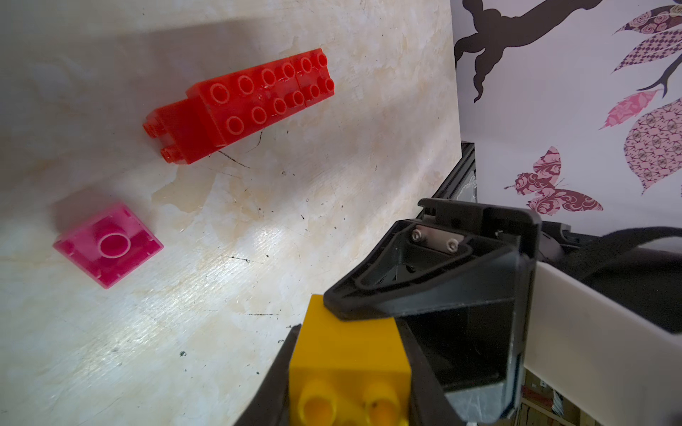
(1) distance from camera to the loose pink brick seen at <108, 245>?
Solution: 5 inches
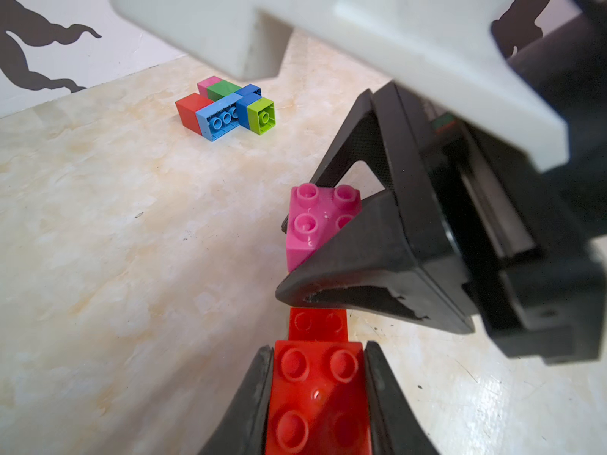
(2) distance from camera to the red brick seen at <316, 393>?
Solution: 3 inches
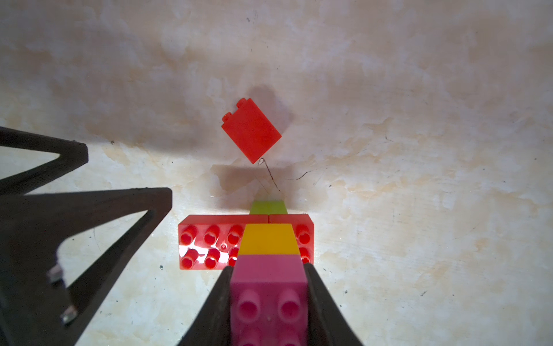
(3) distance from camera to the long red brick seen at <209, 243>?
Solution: 5 inches
